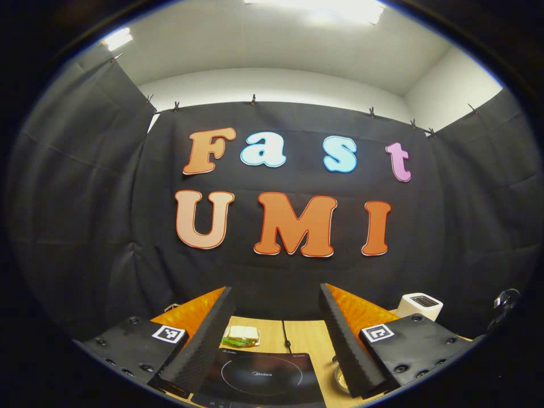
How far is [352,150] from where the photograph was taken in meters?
0.871

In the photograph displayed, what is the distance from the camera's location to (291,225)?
0.754 metres

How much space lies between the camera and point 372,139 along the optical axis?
2.958ft

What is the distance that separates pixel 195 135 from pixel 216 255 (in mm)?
788

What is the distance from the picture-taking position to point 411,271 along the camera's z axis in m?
0.669

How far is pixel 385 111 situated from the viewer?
1467 millimetres

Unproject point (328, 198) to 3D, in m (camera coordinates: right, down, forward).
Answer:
(0.256, -0.031, 0.785)

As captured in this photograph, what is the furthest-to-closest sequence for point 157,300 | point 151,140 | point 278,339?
point 151,140 > point 157,300 > point 278,339

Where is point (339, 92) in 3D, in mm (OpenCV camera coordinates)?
(745, -1406, 1512)

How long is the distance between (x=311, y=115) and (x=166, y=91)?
6.245 feet

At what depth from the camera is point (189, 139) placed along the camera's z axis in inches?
37.01

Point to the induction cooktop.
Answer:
[261, 379]

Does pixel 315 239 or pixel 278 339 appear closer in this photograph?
pixel 278 339

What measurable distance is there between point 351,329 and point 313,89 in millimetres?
2097

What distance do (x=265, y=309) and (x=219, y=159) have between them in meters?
0.861

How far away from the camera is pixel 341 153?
0.864 meters

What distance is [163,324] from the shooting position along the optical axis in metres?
0.065

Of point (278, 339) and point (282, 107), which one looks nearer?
point (278, 339)
